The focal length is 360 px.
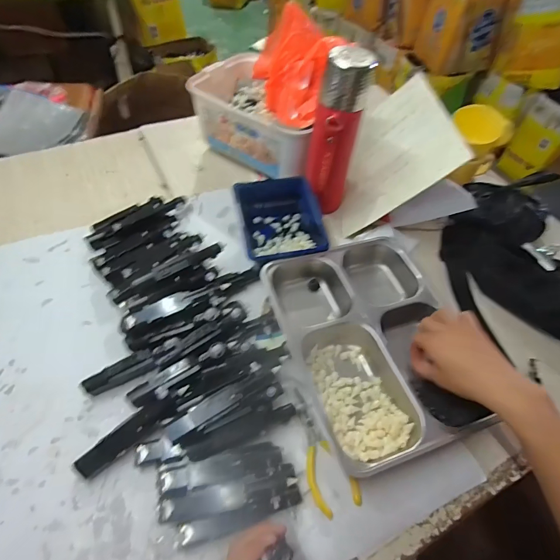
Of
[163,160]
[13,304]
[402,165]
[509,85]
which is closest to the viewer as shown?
[13,304]

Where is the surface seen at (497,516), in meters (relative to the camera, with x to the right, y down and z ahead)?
(0.552, 0.602, 0.914)

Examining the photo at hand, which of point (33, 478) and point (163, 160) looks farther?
point (163, 160)

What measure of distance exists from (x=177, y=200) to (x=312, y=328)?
311 millimetres

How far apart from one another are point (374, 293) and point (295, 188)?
0.20m

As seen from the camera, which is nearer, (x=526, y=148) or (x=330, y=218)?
(x=330, y=218)

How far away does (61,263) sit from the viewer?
53.9 cm

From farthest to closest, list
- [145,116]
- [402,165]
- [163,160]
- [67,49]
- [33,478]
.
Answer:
1. [67,49]
2. [145,116]
3. [163,160]
4. [402,165]
5. [33,478]

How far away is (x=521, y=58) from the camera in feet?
4.89

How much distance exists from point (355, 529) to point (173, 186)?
56.1 centimetres

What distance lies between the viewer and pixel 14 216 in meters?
0.58

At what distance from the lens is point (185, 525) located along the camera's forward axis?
0.34 metres

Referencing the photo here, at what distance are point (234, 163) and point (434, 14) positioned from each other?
1.42 metres

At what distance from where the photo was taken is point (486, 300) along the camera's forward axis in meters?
0.51

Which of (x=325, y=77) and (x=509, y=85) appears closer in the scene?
(x=325, y=77)

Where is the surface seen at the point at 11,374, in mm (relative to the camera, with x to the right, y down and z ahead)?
(-324, 114, 434)

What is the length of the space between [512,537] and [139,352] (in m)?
1.03

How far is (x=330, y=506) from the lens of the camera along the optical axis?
1.178 ft

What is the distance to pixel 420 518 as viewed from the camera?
358 millimetres

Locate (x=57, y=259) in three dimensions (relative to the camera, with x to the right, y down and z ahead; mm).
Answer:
(-336, -31, 544)

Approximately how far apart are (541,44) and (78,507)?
200.5 cm

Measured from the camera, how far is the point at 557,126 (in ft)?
4.87

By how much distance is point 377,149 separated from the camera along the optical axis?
2.049ft
